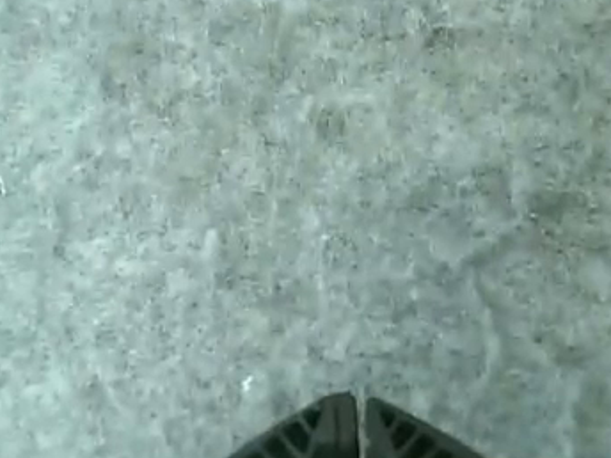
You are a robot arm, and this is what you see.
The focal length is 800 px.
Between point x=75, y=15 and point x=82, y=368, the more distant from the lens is point x=75, y=15.
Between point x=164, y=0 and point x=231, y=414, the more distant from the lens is point x=164, y=0.
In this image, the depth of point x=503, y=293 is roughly 157 mm.
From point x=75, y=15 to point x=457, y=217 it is 93 mm.
